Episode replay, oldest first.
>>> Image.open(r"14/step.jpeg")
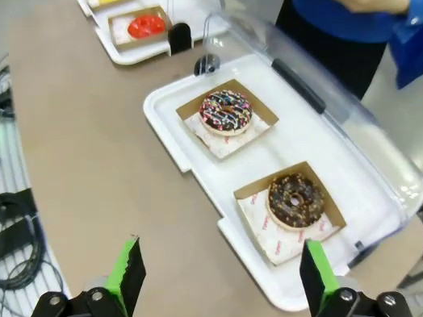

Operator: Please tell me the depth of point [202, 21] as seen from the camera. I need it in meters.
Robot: It's roughly 0.701 meters from the lens.
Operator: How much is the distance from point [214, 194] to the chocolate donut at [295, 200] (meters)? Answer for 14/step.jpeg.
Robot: About 0.130 meters apart.
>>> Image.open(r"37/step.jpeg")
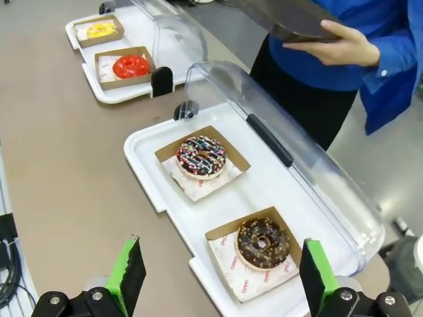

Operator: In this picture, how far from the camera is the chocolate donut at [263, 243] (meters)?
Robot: It's roughly 0.473 meters from the lens.
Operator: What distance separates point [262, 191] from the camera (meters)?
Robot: It's 0.562 meters away.
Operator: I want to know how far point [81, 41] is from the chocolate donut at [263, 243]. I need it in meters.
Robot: Roughly 0.733 meters.
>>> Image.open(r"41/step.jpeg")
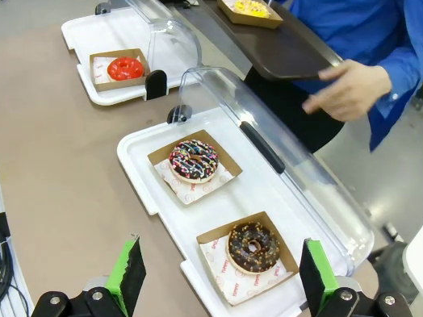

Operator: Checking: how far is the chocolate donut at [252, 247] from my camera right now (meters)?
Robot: Roughly 0.484 meters.
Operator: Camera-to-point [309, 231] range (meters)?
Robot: Approximately 0.550 meters.
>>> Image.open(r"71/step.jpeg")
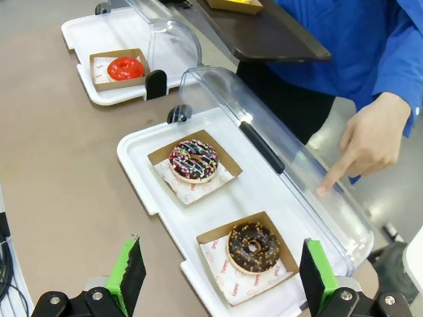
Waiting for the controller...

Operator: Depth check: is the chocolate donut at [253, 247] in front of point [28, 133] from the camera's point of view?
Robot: Yep.
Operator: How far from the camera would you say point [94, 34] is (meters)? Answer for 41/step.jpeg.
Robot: Roughly 0.823 meters from the viewpoint.
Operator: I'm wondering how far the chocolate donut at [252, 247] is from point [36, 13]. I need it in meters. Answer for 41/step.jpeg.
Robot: That's roughly 3.127 meters.
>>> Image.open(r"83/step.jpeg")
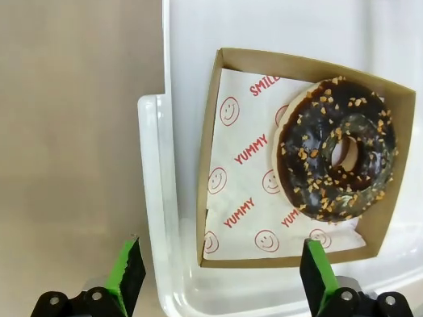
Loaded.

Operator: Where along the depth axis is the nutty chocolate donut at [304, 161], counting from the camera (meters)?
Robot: That's 0.161 meters.
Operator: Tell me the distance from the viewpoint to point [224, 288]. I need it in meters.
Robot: The camera is 0.211 meters from point [224, 288].
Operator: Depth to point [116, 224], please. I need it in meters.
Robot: 0.198 meters from the camera.
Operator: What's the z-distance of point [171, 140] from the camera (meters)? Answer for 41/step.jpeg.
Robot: Approximately 0.604 meters.
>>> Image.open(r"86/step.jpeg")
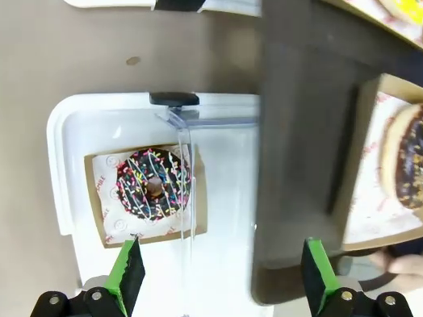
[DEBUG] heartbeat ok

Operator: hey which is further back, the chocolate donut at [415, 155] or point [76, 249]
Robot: Point [76, 249].
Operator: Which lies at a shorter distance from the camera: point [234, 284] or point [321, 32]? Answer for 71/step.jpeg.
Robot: That would be point [234, 284].
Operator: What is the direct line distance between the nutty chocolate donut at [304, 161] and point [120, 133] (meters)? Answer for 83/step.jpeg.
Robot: My estimate is 0.115 meters.
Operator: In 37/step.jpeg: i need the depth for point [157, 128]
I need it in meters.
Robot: It's about 0.597 meters away.
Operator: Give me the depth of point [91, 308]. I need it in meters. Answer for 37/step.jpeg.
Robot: Somewhere near 0.085 meters.
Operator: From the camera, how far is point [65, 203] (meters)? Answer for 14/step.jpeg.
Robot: 0.455 meters, roughly.
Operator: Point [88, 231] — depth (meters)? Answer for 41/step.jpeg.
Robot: Maybe 0.469 meters.
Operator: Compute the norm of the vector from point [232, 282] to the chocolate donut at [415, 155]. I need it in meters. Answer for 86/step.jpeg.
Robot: Approximately 0.364 meters.
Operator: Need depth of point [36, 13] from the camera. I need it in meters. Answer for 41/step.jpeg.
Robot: 2.368 meters, roughly.
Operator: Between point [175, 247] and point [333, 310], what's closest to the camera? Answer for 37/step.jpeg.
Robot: That's point [333, 310].
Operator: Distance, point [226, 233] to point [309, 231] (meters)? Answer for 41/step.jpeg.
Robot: I'd say 0.177 meters.
